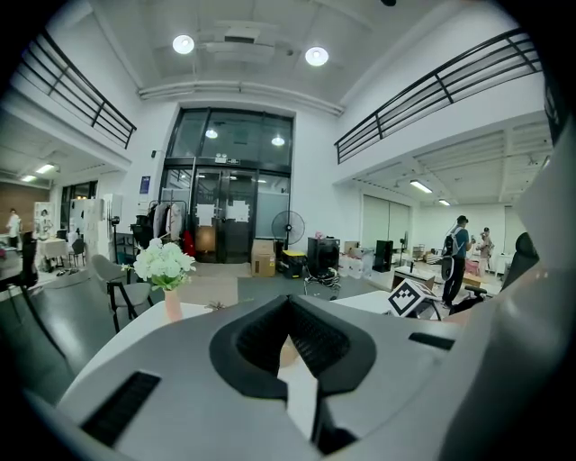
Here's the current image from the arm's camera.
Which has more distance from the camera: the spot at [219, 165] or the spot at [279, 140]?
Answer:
the spot at [279, 140]
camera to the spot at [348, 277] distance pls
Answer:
3.13 m
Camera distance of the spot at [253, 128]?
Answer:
3.70 m
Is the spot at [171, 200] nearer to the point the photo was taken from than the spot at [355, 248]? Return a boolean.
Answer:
true
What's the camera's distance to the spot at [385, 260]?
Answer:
4.21 m
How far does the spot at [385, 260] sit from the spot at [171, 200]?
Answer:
6.62 m
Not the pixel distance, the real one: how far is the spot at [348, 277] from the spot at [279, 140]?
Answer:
4.49 m
